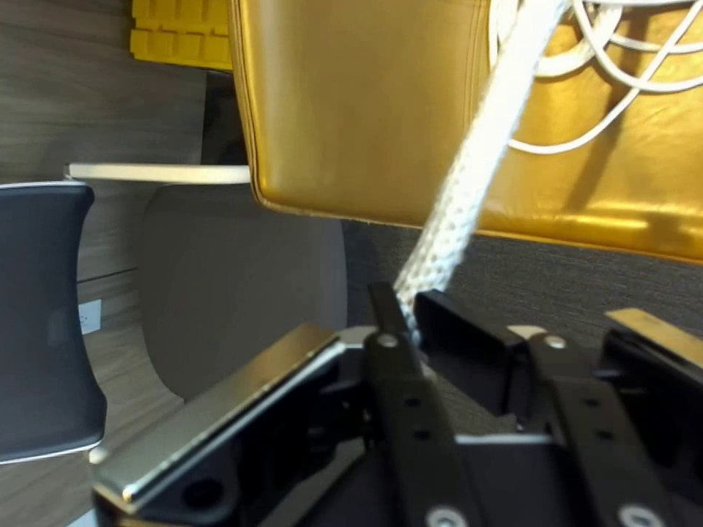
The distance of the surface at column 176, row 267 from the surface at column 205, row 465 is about 114 centimeters.
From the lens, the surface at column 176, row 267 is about 116 centimeters away.
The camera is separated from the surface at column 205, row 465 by 9 centimeters.
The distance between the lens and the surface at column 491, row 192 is 52 centimeters.
